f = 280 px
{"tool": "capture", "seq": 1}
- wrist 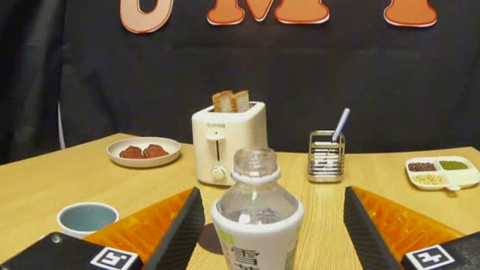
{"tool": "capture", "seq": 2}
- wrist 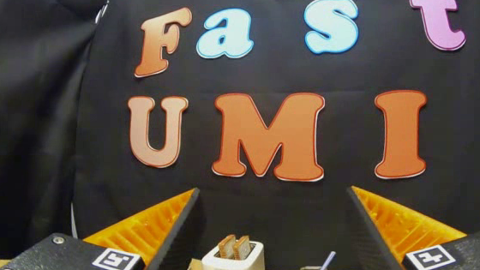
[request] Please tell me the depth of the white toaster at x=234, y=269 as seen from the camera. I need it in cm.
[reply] 57.3
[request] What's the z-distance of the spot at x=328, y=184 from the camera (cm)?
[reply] 72.4
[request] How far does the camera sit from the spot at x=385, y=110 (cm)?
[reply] 68.7
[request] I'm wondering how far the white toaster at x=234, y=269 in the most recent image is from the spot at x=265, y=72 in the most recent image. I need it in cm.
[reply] 63.2
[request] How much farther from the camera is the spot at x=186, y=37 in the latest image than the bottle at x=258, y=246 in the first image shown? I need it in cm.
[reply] 81.3
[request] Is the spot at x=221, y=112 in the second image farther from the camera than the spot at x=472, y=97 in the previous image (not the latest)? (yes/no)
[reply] yes
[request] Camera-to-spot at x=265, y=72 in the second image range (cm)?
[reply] 82.9
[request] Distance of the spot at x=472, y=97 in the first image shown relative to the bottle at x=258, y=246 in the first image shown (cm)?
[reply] 67.8
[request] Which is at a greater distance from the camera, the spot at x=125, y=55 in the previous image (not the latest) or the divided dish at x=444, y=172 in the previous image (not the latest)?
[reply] spot at x=125, y=55 in the previous image (not the latest)
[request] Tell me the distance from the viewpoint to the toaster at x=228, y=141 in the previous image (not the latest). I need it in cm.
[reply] 48.3
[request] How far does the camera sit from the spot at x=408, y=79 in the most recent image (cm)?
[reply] 66.9
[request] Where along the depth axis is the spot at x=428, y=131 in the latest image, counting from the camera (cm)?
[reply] 63.7
